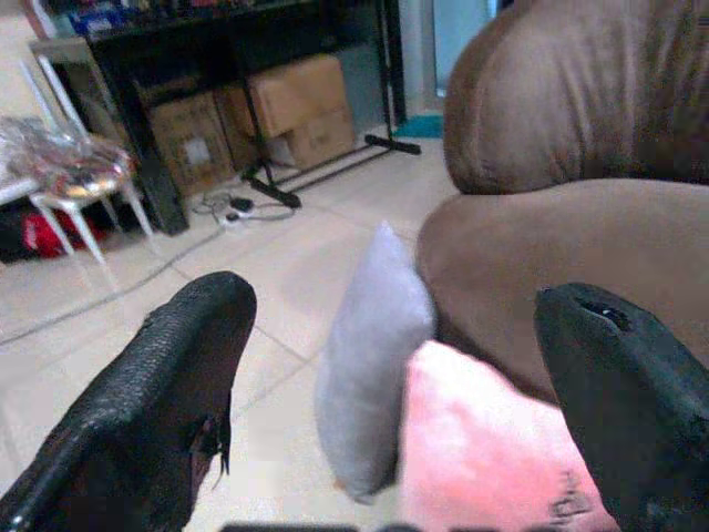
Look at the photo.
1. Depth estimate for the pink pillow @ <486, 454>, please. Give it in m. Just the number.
0.44
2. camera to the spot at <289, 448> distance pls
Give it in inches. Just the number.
34
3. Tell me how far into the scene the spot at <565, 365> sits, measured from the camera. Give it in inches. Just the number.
4
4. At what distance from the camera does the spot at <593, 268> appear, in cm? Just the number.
53
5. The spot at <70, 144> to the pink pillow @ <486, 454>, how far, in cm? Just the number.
153
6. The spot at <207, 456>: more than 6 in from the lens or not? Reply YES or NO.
NO.
